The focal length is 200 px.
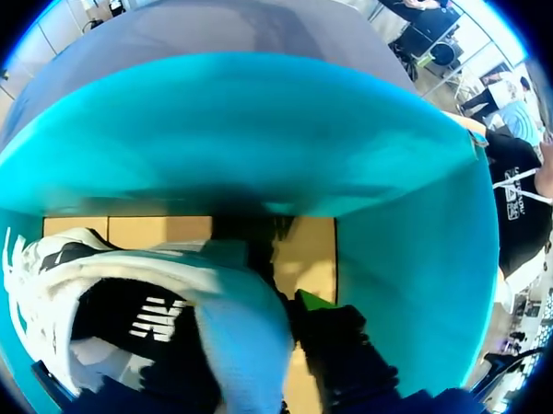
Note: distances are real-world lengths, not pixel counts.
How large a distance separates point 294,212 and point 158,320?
0.123 m

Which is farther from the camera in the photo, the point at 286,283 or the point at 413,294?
the point at 286,283

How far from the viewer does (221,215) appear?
0.492ft

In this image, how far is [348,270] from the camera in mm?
141

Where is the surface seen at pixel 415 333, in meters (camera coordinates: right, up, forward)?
(0.071, -0.063, 0.064)

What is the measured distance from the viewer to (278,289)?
0.150m

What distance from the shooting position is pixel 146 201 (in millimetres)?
103

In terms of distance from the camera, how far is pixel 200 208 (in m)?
0.126

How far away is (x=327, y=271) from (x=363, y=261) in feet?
0.144

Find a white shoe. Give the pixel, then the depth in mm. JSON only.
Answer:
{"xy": [143, 304], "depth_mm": 89}

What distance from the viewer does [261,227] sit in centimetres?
15.7

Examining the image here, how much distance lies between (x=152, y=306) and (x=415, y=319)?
15.0cm

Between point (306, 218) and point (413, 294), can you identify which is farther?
point (306, 218)

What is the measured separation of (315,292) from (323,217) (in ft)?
0.214

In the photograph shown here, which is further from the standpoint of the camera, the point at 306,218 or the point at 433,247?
the point at 306,218

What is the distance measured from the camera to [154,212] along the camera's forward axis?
131mm

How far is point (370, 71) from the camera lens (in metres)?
0.235

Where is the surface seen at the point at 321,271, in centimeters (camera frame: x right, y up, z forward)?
(3.9, -5.5, 15.8)
